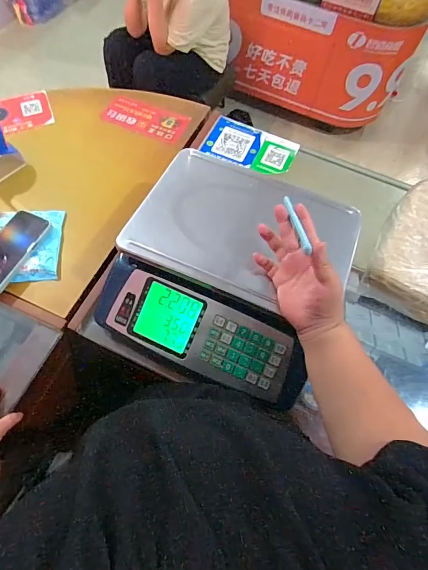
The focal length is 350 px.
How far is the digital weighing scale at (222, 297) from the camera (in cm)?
55.1
